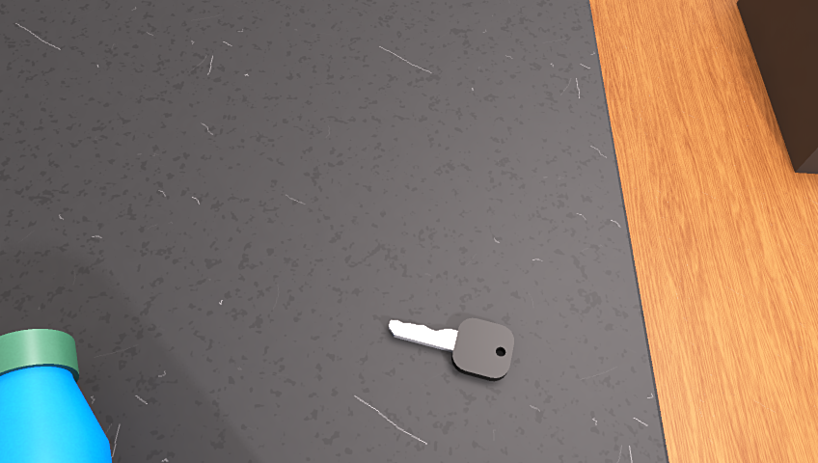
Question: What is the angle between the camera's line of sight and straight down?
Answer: roughly 32 degrees

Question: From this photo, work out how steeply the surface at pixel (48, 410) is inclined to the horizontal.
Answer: roughly 37 degrees

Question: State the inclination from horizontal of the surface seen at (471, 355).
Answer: roughly 0 degrees

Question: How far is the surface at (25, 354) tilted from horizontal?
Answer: roughly 18 degrees

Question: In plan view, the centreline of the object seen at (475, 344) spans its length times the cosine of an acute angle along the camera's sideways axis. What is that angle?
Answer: roughly 14 degrees

